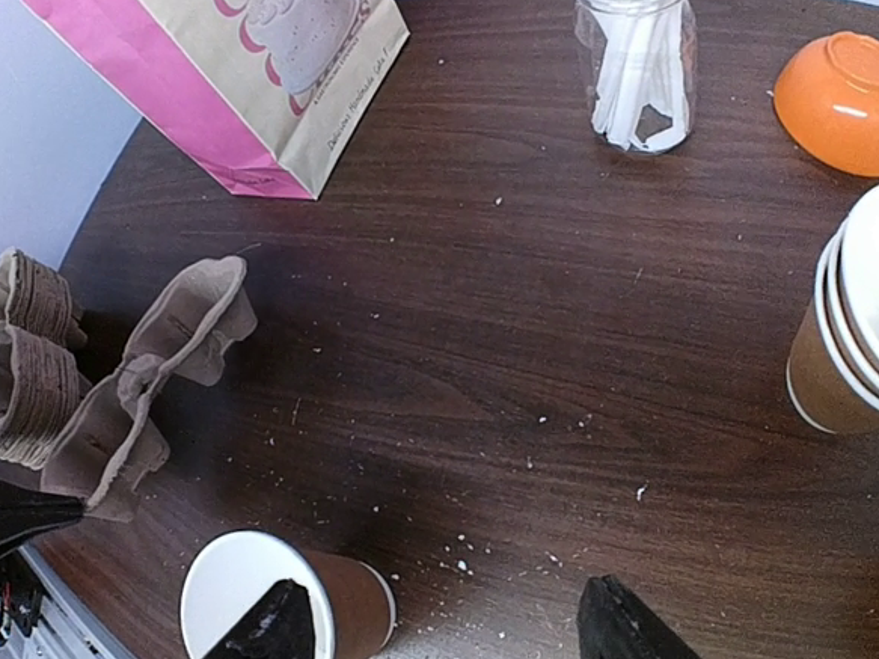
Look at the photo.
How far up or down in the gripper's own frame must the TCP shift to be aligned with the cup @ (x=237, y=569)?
Shift 3.5 in down.
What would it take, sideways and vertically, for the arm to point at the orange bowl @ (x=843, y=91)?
About 10.0 in right and 5.4 in up.
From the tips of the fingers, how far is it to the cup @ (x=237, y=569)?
Roughly 5.9 in.
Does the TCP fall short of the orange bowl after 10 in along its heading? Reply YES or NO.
NO
